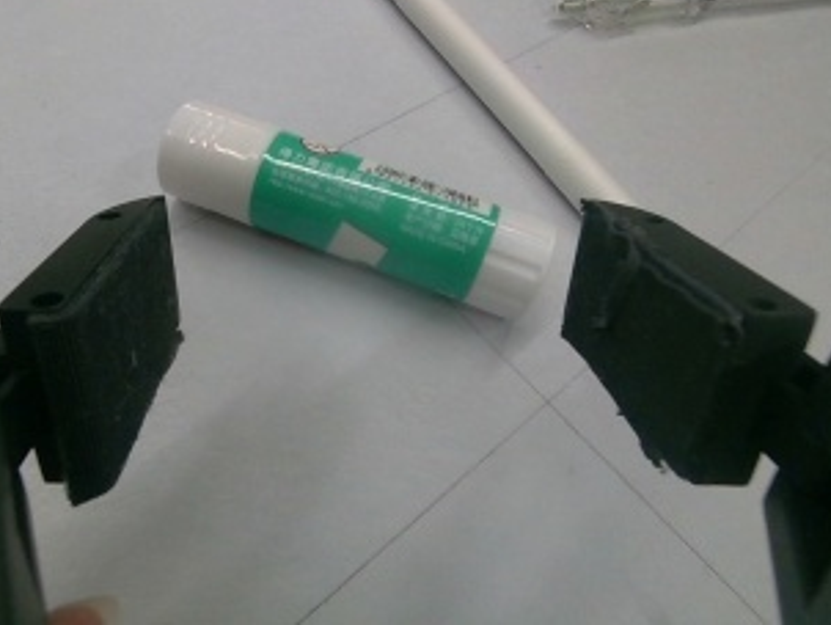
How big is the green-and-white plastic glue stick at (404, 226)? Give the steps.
Actual size ~ 9.6 cm
Edges: (162, 137), (544, 278)
Apparent size = sqrt((544 - 162)**2 + (278 - 137)**2) = 407 px
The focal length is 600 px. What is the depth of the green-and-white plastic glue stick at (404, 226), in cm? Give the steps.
Distance from the camera = focal length * actual size / apparent size = 600 * 9.6 / 407 = 14.2 cm
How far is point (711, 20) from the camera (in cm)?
23.4
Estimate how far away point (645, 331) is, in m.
0.088
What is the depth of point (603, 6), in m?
0.229
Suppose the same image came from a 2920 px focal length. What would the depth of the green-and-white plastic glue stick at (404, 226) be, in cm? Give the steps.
Distance from the camera = focal length * actual size / apparent size = 2920 * 9.6 / 407 = 68.9 cm
